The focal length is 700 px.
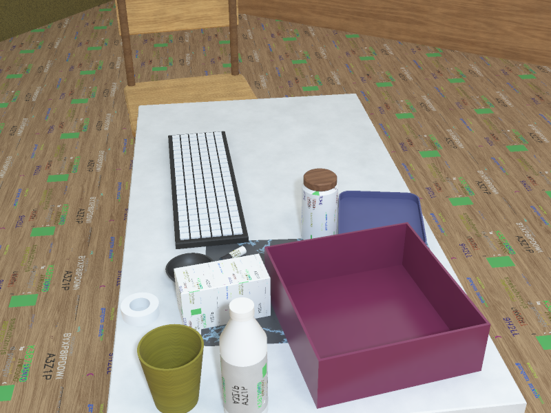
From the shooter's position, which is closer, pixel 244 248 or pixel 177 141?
pixel 244 248

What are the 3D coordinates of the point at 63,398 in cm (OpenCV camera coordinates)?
(-56.8, 51.4, 188.0)

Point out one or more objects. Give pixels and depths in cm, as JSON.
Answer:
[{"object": "battery", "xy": [235, 253], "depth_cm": 121.2}, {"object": "box", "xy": [220, 287], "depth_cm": 103.7}, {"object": "bin", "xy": [372, 311], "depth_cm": 109.6}, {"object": "jar", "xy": [319, 204], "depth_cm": 119.8}]

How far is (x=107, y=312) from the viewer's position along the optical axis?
7.143 ft

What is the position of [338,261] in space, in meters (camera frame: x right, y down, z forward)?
(0.103, 0.090, 1.154)

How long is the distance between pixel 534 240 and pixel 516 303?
1.242ft

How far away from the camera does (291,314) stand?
3.256ft

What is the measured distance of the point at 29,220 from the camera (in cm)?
261.9

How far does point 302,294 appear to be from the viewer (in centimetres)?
113.3

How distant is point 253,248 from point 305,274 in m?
0.14

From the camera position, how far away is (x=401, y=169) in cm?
292.6

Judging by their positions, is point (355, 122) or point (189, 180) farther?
point (355, 122)

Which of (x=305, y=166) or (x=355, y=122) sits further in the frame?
(x=355, y=122)

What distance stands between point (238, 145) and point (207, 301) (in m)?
0.61

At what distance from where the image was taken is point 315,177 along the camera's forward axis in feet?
3.94

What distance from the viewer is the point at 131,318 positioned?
3.506ft

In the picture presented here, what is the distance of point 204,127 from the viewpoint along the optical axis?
1.66m

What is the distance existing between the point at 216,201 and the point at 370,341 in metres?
0.46
